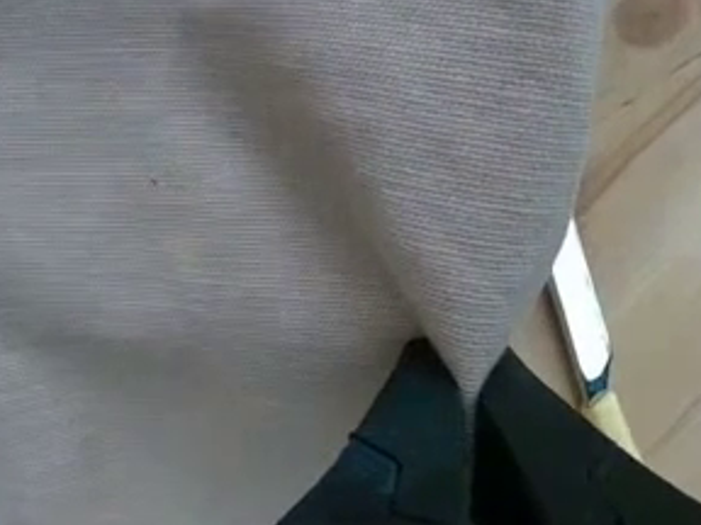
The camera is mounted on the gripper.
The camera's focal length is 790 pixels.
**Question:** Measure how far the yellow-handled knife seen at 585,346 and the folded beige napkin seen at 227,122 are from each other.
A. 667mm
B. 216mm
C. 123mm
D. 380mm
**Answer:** C. 123mm

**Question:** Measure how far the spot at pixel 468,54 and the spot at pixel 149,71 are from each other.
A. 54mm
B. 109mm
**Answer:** A. 54mm

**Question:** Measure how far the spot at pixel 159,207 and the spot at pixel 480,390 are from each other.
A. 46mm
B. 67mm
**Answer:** B. 67mm

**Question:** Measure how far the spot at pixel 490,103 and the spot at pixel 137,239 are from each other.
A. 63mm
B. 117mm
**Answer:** A. 63mm

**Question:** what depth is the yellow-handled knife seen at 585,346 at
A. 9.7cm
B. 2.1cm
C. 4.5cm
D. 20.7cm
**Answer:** D. 20.7cm

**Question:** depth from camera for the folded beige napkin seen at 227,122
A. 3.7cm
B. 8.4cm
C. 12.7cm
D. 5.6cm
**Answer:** C. 12.7cm

